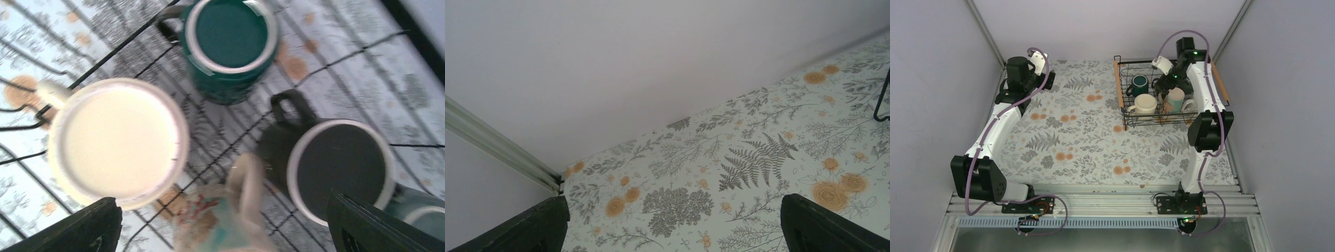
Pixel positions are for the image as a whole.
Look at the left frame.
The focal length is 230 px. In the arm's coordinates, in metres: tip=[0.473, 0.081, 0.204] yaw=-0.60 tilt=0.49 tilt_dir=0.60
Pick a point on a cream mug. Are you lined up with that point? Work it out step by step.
Cream mug: pixel (117, 139)
Going straight down, the gripper lands at: (200, 156)
Offset right in the picture ≈ -0.069 m
Offset up in the picture ≈ 0.027 m
Picture right, in the arm's axes = (cos(yaw), sin(yaw)) = (cos(-0.60), sin(-0.60)) = (0.825, -0.565)
Picture up, in the arm's axes = (-sin(yaw), cos(yaw)) = (0.565, 0.825)
Move = offset right * picture right + offset up * picture up = -0.069 * (0.825, -0.565) + 0.027 * (0.565, 0.825) = (-0.042, 0.061) m
Goal = tip + move = (0.473, 0.081) + (-0.042, 0.061) = (0.431, 0.142) m
Distance to move = sqrt((-0.042)^2 + 0.061^2) = 0.074 m
Lined up (within 0.02 m)? 0.074 >= 0.02, so no
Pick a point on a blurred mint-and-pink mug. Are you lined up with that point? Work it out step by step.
Blurred mint-and-pink mug: pixel (220, 220)
Going straight down, the gripper lands at: (200, 156)
Offset right in the picture ≈ 0.007 m
Offset up in the picture ≈ -0.035 m
Picture right, in the arm's axes = (cos(yaw), sin(yaw)) = (cos(-0.60), sin(-0.60)) = (0.825, -0.565)
Picture up, in the arm's axes = (-sin(yaw), cos(yaw)) = (0.565, 0.825)
Move = offset right * picture right + offset up * picture up = 0.007 * (0.825, -0.565) + (-0.035) * (0.565, 0.825) = (-0.014, -0.033) m
Goal = tip + move = (0.473, 0.081) + (-0.014, -0.033) = (0.459, 0.048) m
Distance to move = sqrt((-0.014)^2 + (-0.033)^2) = 0.036 m
Lined up (within 0.02 m)? 0.036 >= 0.02, so no
